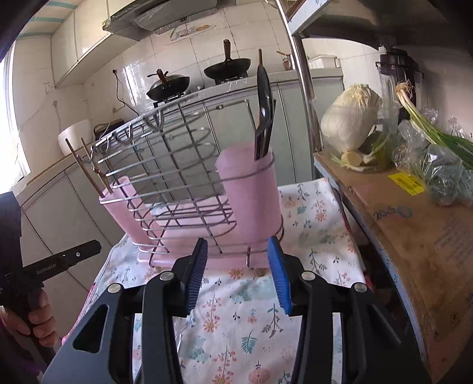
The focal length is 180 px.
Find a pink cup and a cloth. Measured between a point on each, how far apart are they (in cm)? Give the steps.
Pink cup: at (253, 195), depth ~ 18.1 cm
Cloth: at (239, 336), depth ~ 17.5 cm
Difference in the image plane ~ 17.5 cm
Depth difference = 18.1 - 17.5 = 0.6 cm
Total distance = sqrt(difference in the image plane**2 + depth difference**2) = sqrt(17.5**2 + 0.6**2) = 17.5 cm
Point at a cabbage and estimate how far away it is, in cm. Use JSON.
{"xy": [347, 123], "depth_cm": 30.2}
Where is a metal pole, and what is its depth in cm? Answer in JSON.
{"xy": [303, 69], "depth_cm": 37.7}
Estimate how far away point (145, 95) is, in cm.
129.0
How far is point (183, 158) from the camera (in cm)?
101.9
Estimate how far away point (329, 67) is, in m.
0.717
